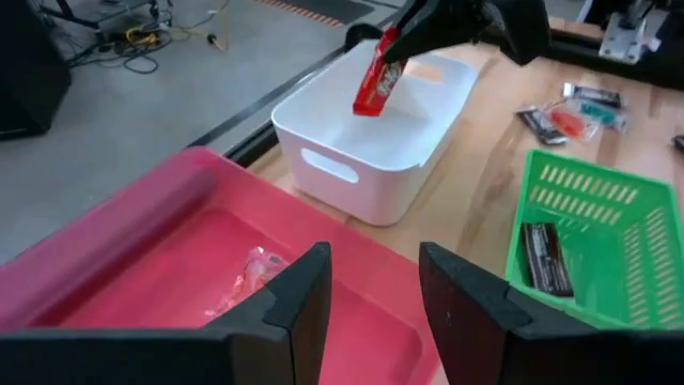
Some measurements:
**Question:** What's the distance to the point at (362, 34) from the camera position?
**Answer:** About 54.5 centimetres from the camera.

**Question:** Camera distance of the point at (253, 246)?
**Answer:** It's 30.8 centimetres away.

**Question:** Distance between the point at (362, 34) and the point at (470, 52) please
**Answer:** About 17.8 centimetres, straight-line.

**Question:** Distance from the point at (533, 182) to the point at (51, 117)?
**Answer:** Around 245.6 centimetres.

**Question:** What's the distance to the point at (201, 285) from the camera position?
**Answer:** About 28.3 centimetres.

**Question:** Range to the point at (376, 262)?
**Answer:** That's 24.1 centimetres.

